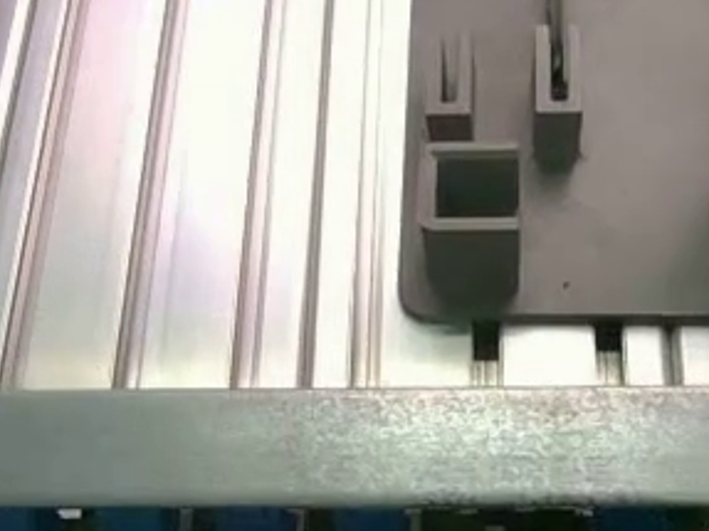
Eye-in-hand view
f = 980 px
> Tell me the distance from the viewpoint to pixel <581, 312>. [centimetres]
~30.9cm
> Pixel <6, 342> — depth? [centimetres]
~33.4cm
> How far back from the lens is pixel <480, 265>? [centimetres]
~30.0cm
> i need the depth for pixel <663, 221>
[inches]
~12.6in
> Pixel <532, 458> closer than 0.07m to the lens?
No
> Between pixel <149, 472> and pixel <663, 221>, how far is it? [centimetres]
~23.2cm
